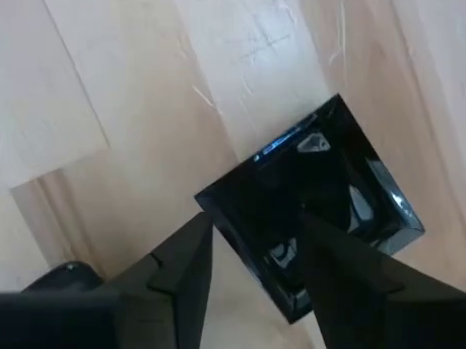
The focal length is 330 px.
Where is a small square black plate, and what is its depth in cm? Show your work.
Location: (317, 172)
Opposite edges: (244, 260), (382, 162)
Span in pixels = sqrt((382 - 244)^2 + (260 - 162)^2) = 169 px
Physical span ≈ 6.1 cm
Distance = focal length * physical span / span in pixels = 330 * 6.1 / 169 = 11.9 cm
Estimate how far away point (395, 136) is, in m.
0.13
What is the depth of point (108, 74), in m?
0.13
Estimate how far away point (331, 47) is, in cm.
12.9
